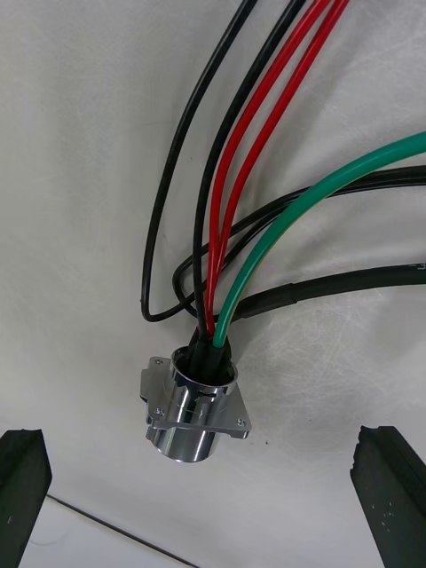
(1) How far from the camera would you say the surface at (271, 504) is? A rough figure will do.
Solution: 18cm
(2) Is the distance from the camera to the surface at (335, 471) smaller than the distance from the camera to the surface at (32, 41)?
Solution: No
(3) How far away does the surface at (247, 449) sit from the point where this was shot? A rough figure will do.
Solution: 16cm
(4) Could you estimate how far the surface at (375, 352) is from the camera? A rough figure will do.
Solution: 11cm
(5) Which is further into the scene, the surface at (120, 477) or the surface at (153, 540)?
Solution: The surface at (153, 540)
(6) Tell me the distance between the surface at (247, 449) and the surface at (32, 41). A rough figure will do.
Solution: 17cm
